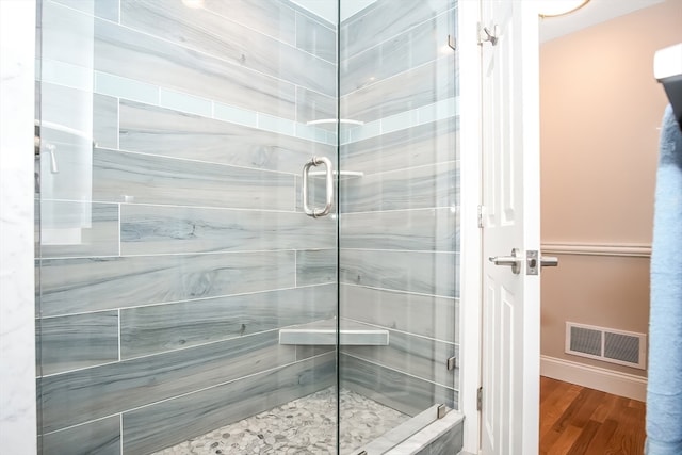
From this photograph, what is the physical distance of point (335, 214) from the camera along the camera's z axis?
174 cm

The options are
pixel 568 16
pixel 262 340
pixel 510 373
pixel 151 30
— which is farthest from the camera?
pixel 568 16

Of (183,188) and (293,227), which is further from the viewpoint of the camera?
(293,227)

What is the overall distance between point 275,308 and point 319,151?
834mm

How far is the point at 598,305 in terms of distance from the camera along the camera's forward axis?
219 centimetres

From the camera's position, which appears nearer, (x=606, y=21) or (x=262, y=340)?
(x=262, y=340)

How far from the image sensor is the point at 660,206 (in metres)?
0.40

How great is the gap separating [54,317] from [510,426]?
1.48 meters

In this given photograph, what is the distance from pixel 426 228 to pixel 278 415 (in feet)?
3.68

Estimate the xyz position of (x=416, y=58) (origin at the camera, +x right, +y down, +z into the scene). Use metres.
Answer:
(0.34, -0.76, 1.62)

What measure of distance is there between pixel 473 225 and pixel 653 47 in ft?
5.35

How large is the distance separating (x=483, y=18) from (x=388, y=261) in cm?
107

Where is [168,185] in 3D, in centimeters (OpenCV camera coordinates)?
(-70, -17, 148)

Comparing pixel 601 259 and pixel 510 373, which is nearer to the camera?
pixel 510 373

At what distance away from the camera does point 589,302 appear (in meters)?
2.22

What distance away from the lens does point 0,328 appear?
0.70 meters

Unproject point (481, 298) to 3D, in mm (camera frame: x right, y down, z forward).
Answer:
(564, 287, 1460)

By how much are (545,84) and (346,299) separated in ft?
6.46

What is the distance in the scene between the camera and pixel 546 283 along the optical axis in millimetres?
2383

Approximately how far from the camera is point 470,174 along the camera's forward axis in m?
1.47

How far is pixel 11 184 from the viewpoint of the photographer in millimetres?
724

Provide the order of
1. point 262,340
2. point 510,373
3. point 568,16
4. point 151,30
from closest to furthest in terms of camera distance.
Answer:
point 510,373 → point 151,30 → point 262,340 → point 568,16

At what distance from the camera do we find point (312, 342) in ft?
6.12
